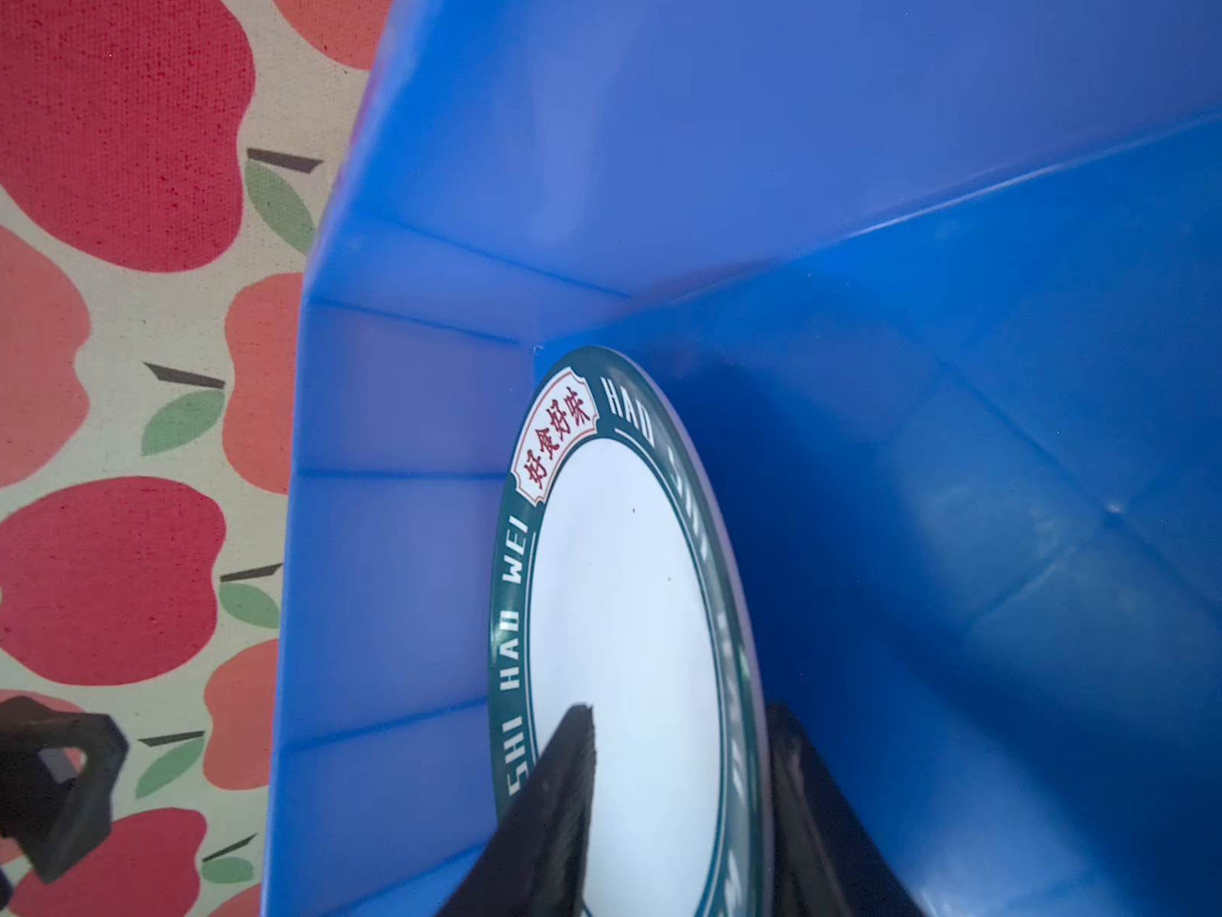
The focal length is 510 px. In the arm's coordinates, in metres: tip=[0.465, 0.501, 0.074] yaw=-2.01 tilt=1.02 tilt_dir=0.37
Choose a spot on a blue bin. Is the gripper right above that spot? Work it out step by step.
Blue bin: pixel (989, 259)
Spot straight below the gripper: (808, 683)
Error right in the picture ≈ 0.047 m
Error up in the picture ≈ 0.082 m
Picture right, in the arm's axes = (cos(yaw), sin(yaw)) = (cos(-2.01), sin(-2.01)) = (-0.425, -0.905)
Picture up, in the arm's axes = (-sin(yaw), cos(yaw)) = (0.905, -0.425)
Move = error right × picture right + error up × picture up = 0.047 × (-0.425, -0.905) + 0.082 × (0.905, -0.425) = (0.054, -0.077) m
Target = tip + move = (0.465, 0.501) + (0.054, -0.077) = (0.519, 0.424) m
Distance to move = √(0.054² + (-0.077)²) = 0.094 m
Lined up (within 0.02 m)? 0.094 ≥ 0.02, so no
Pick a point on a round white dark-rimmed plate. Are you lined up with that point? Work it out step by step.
Round white dark-rimmed plate: pixel (617, 622)
Spot straight below the gripper: (808, 683)
Error right in the picture ≈ -0.063 m
Error up in the picture ≈ 0.007 m
Picture right, in the arm's axes = (cos(yaw), sin(yaw)) = (cos(-2.01), sin(-2.01)) = (-0.425, -0.905)
Picture up, in the arm's axes = (-sin(yaw), cos(yaw)) = (0.905, -0.425)
Move = error right × picture right + error up × picture up = -0.063 × (-0.425, -0.905) + 0.007 × (0.905, -0.425) = (0.033, 0.054) m
Target = tip + move = (0.465, 0.501) + (0.033, 0.054) = (0.498, 0.555) m
Distance to move = √(0.033² + 0.054²) = 0.063 m
Lined up (within 0.02 m)? 0.063 ≥ 0.02, so no
